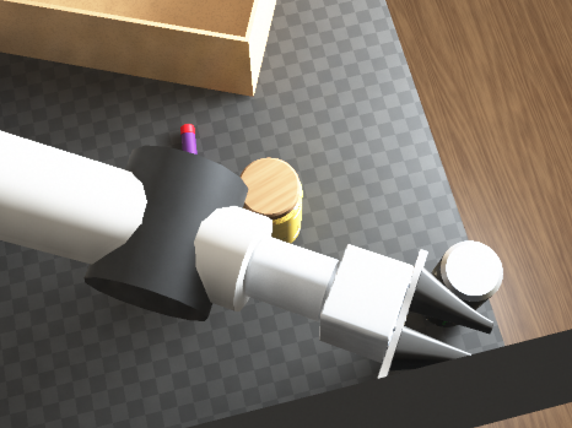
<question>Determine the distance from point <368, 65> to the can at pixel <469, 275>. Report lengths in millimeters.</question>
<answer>311</answer>
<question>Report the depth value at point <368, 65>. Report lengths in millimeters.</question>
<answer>898</answer>
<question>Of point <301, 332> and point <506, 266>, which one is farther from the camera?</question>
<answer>point <506, 266></answer>
